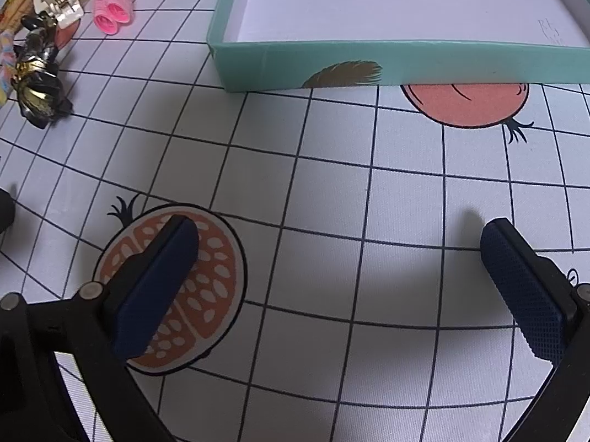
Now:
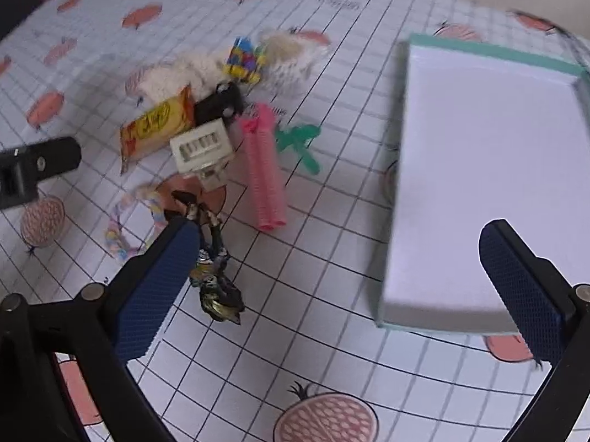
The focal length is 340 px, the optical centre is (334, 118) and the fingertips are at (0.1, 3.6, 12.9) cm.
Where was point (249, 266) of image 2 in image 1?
[86, 73]
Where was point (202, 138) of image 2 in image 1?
out of view
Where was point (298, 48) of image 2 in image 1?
out of view
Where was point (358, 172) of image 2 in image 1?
out of view
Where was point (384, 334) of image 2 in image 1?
[240, 103]
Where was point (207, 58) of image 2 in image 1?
out of view
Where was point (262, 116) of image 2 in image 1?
out of view
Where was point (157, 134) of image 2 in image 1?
out of view
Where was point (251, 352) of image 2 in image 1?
[72, 168]
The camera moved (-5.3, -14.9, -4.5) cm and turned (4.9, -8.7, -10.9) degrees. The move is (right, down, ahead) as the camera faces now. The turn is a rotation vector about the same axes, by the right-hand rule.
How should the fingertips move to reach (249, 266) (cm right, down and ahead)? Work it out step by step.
Match in image 1: (86, 73)
Lens distortion: too large to triangulate
Depth by eye ≈ 23.3 cm
Right of the camera ≈ -6.5 cm
Down from the camera ≈ 11.1 cm
From the fingertips = (right, down, depth) − fingertips = (-6.5, 11.1, 23.3) − (0.1, 3.6, 12.9) = (-6.6, 7.5, 10.4) cm
Between the fingers? no
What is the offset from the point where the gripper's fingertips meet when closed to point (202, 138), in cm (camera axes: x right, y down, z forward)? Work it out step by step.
Match in image 1: out of view, so can't triangulate
Depth by eye ≈ 27.4 cm
Right of the camera ≈ -11.3 cm
Down from the camera ≈ 1.7 cm
From the fingertips = (right, down, depth) − fingertips = (-11.3, 1.7, 27.4) − (0.1, 3.6, 12.9) = (-11.4, -1.9, 14.5) cm
Between the fingers? no
